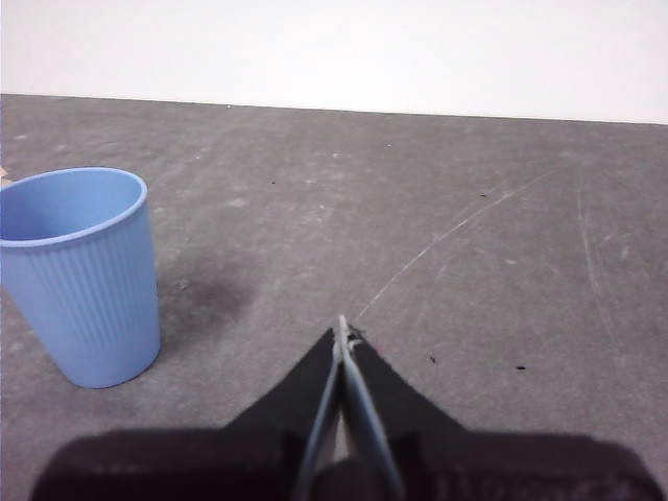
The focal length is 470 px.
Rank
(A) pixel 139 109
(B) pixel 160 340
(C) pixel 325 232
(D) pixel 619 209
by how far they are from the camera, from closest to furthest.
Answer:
(B) pixel 160 340
(C) pixel 325 232
(D) pixel 619 209
(A) pixel 139 109

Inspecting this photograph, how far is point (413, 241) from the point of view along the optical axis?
0.411m

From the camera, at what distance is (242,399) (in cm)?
26.6

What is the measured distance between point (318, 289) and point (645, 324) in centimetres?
22.7

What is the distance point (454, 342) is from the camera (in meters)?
0.305

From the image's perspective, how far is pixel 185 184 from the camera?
1.652 feet

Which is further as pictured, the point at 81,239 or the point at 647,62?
the point at 647,62

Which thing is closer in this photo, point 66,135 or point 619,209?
point 619,209

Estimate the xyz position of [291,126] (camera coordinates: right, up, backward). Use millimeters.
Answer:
(-72, 173, -666)

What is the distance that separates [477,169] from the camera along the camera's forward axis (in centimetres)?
54.5

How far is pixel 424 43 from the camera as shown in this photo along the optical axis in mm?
668

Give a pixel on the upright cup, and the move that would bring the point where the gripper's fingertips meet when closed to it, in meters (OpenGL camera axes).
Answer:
(78, 276), offset (-0.125, 0.013, -0.091)

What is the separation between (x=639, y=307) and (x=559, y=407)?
0.126 meters

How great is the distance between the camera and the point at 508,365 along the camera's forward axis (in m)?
0.289

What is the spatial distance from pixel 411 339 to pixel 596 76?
56.1cm

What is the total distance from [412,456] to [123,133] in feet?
2.189

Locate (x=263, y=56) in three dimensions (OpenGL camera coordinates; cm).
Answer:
(-11.7, 28.6, -70.3)

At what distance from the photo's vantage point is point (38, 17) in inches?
27.80
